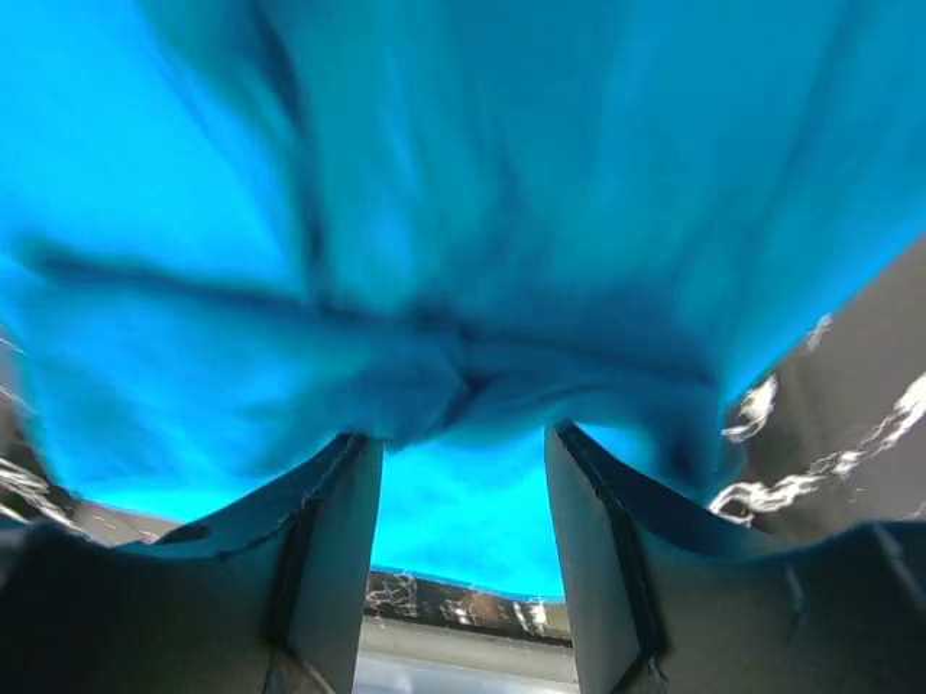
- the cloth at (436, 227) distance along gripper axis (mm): 17
